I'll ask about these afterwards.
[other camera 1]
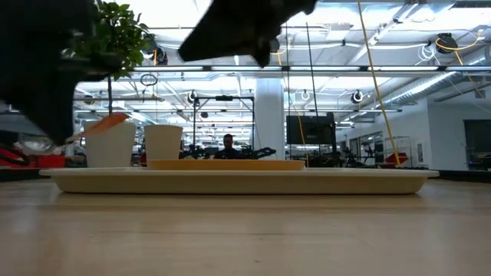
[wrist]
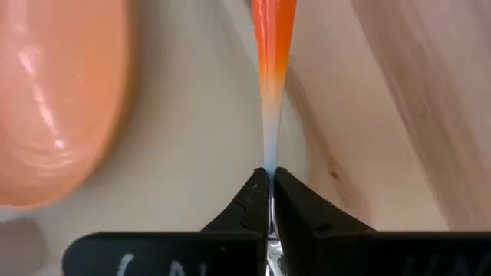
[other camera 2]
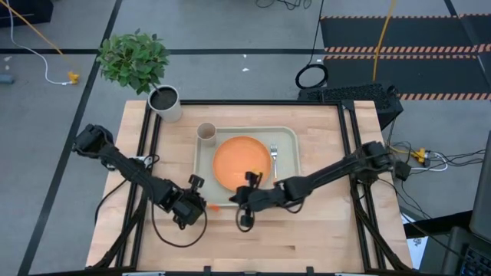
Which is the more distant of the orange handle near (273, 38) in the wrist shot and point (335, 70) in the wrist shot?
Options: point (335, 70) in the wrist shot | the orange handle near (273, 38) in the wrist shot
point (335, 70) in the wrist shot
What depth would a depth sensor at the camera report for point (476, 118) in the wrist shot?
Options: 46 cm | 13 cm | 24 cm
13 cm
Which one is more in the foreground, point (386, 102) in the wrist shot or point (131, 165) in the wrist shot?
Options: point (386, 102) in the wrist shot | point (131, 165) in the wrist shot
point (386, 102) in the wrist shot
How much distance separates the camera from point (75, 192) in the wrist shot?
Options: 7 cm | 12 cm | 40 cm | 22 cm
22 cm
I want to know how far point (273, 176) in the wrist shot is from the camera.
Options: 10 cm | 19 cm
10 cm
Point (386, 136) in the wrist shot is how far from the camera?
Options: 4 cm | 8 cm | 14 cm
14 cm
